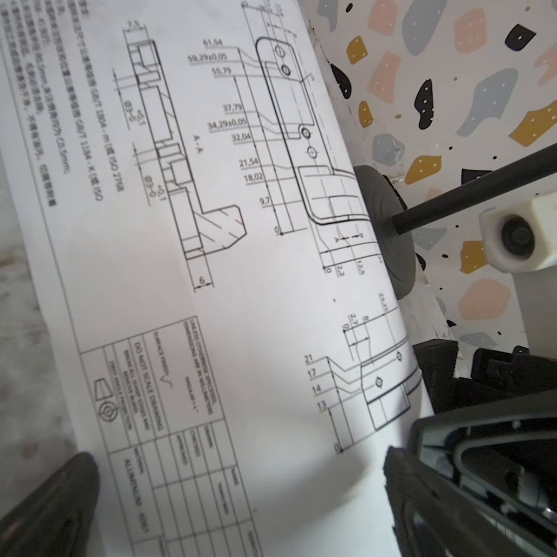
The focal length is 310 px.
How much space is there between your fingertips and the drawing sheet @ <241, 376>, in cm? Answer in a sentence.
The Euclidean distance from the gripper fingertips to the drawing sheet @ <241, 376> is 2.6 centimetres.
